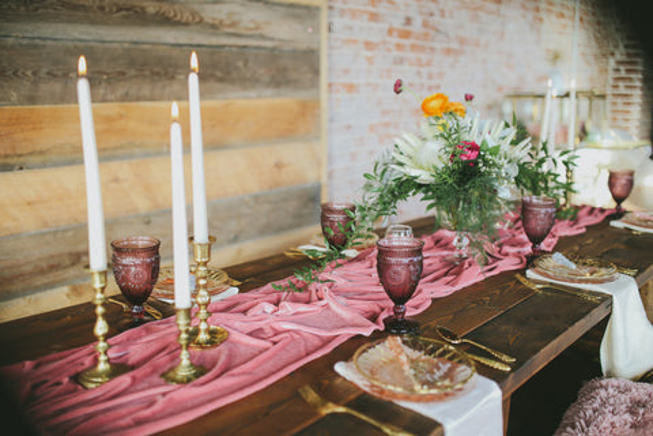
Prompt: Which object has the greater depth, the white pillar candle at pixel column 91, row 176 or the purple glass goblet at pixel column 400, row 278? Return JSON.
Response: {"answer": "purple glass goblet"}

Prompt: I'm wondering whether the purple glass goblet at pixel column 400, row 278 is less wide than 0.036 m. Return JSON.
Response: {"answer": false}

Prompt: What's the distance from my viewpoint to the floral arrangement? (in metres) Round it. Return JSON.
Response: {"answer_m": 1.9}

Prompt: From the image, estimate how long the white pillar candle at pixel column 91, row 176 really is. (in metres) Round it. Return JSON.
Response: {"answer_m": 0.3}

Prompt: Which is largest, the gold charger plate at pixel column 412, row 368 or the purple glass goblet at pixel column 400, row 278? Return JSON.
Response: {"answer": "gold charger plate"}

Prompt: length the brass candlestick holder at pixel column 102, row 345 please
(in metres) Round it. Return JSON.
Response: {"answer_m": 0.2}

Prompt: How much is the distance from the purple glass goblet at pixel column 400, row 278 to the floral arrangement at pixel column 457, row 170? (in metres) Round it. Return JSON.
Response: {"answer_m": 0.4}

